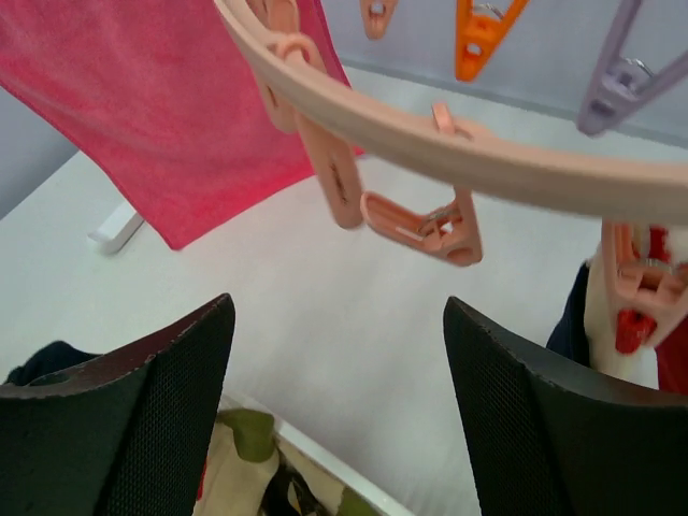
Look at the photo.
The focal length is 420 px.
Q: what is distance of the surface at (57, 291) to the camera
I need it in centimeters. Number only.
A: 50.0
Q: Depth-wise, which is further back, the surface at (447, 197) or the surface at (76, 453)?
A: surface at (447, 197)
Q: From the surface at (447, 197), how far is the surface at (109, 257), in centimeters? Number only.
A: 41.7
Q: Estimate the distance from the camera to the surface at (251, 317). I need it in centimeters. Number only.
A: 44.3
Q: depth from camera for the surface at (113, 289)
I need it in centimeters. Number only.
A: 48.8
